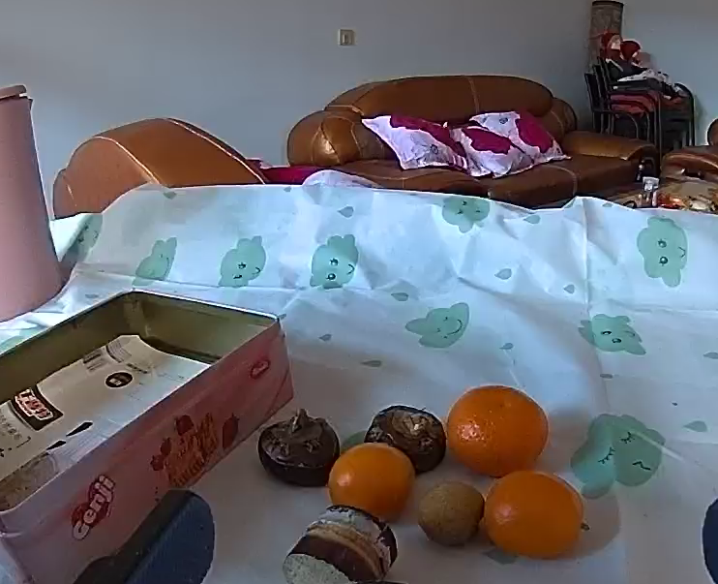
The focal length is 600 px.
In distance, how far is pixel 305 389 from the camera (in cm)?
35.3

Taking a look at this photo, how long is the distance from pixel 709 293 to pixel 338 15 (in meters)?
2.901

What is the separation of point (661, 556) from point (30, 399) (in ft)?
1.185

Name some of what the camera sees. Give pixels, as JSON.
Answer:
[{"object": "open pink tin", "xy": [111, 423]}]

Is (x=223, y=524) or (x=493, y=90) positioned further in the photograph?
(x=493, y=90)

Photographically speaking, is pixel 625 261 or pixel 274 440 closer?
pixel 274 440

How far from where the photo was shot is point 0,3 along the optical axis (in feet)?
6.206

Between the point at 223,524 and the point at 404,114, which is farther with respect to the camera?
the point at 404,114

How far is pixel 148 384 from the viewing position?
0.370 m

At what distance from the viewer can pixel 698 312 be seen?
41.0 centimetres

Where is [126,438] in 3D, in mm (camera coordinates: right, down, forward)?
(-102, 61, 238)

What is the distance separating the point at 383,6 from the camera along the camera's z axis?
3038 mm

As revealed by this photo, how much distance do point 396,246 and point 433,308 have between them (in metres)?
0.083

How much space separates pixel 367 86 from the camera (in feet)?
9.936

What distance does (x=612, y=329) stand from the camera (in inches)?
15.32

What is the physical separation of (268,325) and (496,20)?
12.500 feet

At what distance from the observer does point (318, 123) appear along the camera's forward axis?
109.52 inches

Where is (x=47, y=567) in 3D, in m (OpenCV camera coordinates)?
(-0.133, 0.108, 0.202)
